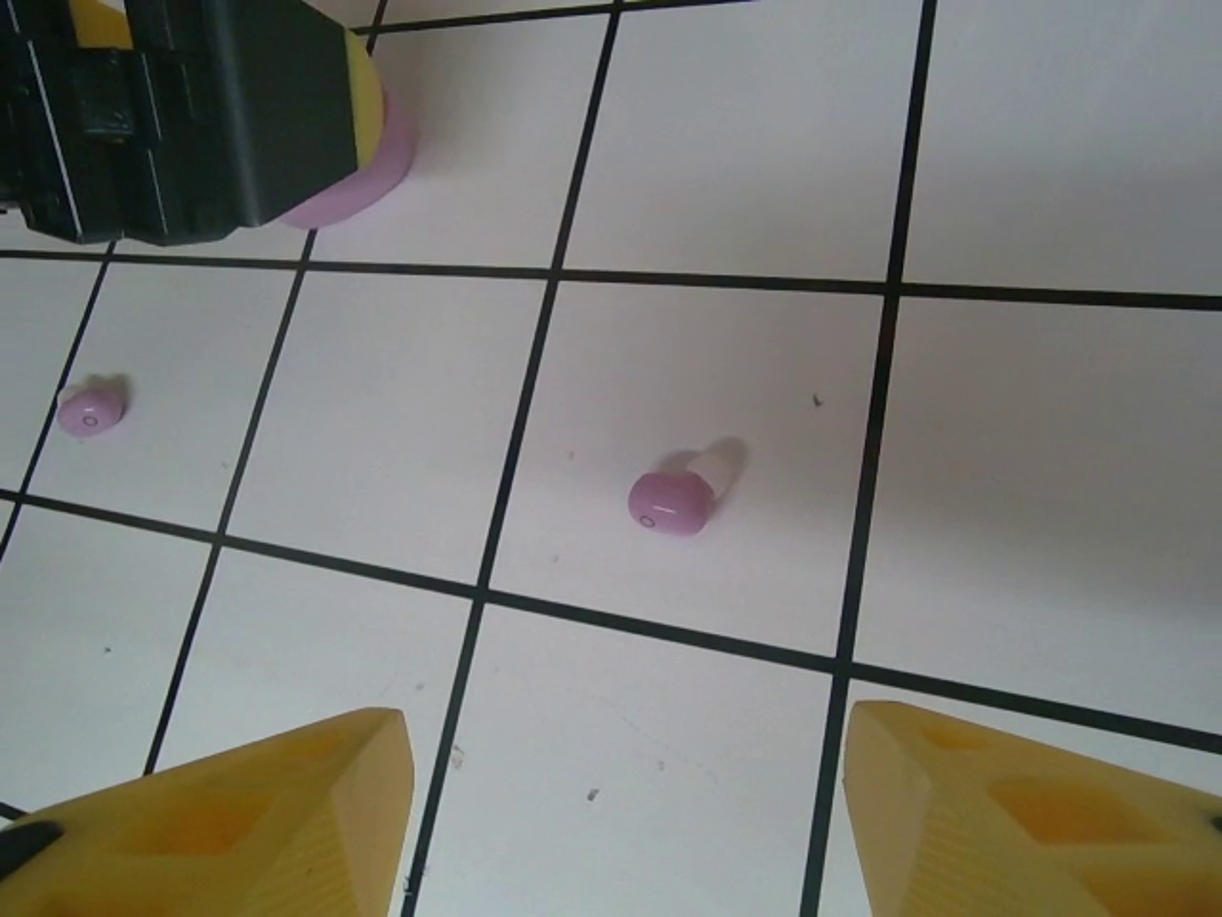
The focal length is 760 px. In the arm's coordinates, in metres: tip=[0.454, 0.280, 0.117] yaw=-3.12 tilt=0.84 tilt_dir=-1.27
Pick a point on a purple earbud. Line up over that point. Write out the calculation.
Purple earbud: at (669, 501)
Going straight down, the gripper lands at: (750, 732)
Offset right in the image ≈ -0.014 m
Offset up in the image ≈ 0.055 m
Image right, in the arm's axes = (cos(yaw), sin(yaw)) = (cos(-3.12), sin(-3.12)) = (-1.000, -0.022)
Image up, in the arm's axes = (-sin(yaw), cos(yaw)) = (0.022, -1.000)
Move = offset right × image right + offset up × image up = -0.014 × (-1.000, -0.022) + 0.055 × (0.022, -1.000) = (0.015, -0.055) m
Goal = tip + move = (0.454, 0.280) + (0.015, -0.055) = (0.469, 0.225) m
Distance to move = √(0.015² + (-0.055)²) = 0.057 m
Already lined up (within 0.02 m)? 0.057 ≥ 0.02, so no
